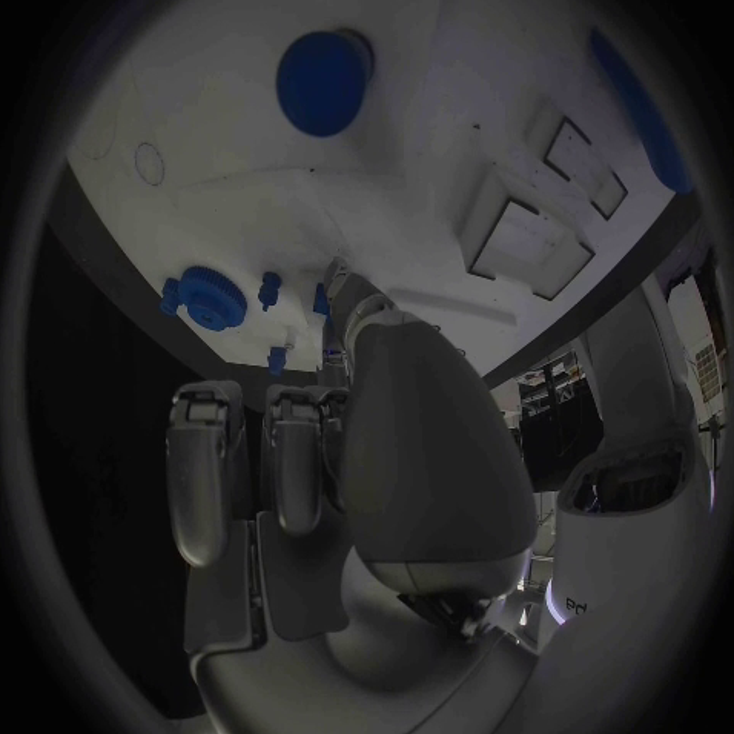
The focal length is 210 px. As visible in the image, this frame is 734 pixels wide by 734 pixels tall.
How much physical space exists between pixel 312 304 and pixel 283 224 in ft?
0.204

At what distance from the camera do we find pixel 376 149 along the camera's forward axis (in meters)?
0.064

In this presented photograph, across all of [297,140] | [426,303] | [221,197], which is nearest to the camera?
[297,140]

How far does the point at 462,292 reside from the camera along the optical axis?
13.8 centimetres

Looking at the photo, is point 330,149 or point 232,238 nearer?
point 330,149

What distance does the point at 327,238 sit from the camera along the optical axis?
0.110m

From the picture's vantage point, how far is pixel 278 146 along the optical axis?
6.3 centimetres

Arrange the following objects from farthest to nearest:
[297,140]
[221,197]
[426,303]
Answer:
[426,303]
[221,197]
[297,140]

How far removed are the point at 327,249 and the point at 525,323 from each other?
178 millimetres

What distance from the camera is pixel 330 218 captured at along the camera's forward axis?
10.0 centimetres

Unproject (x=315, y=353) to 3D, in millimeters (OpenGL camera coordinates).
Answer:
(-58, 12, -231)

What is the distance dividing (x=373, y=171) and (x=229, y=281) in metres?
0.127

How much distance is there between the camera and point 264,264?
126mm

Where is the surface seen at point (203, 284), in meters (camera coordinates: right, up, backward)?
(-0.124, 0.050, -0.122)

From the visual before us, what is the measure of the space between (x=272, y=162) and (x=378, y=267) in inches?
3.16

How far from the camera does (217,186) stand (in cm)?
7.6

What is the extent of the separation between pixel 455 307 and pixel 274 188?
5.37 inches

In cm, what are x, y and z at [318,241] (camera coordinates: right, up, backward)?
(-2.8, 6.0, -11.2)

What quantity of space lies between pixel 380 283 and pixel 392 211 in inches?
1.92

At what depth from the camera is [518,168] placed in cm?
6.0

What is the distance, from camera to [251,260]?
0.398 ft

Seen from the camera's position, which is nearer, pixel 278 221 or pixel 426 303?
pixel 278 221
